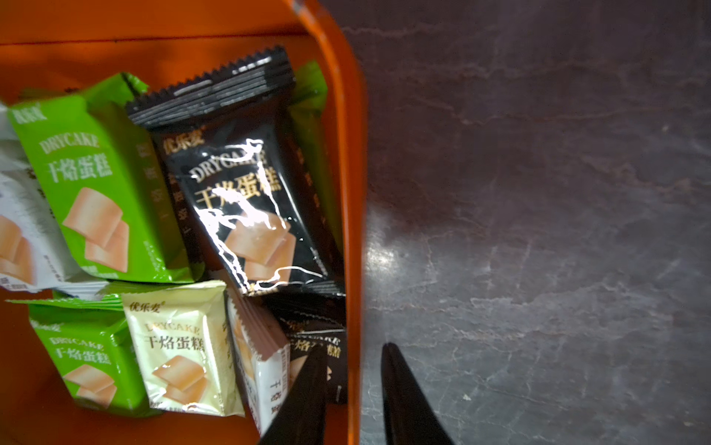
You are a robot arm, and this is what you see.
Operator: If you packed items into a bag while scanning the picture left to right, would the black packet near (216, 121) go in after the green packet near (90, 153)?
Robot: yes
Operator: Someone meant to say 'the right one' of the black packet near (216, 121) and the green packet near (90, 153), as the camera sees them, but said 'the left one' by mistake. Which did they intend, the black packet near (216, 121) or the green packet near (90, 153)?
Robot: the black packet
